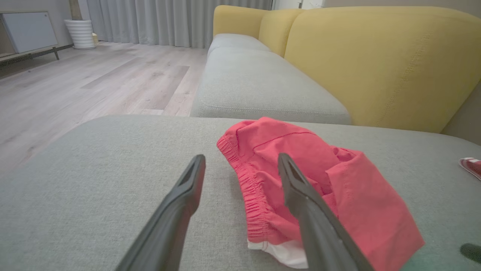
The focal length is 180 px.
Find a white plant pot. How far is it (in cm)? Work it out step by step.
Position in the image: (79, 27)
Endpoints: (70, 35), (92, 31)
Size in the image = √((92 − 70)² + (35 − 31)²) = 22 px
Real size ≈ 28.6 cm
Depth = focal length × real size ÷ size in the image = 180 × 28.6 ÷ 22 = 234.0 cm
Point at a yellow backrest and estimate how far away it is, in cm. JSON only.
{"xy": [391, 57], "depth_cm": 55.4}
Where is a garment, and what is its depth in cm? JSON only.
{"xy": [366, 204], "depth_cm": 16.7}
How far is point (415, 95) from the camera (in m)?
0.54
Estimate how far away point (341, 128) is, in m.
0.44
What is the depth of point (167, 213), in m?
0.07
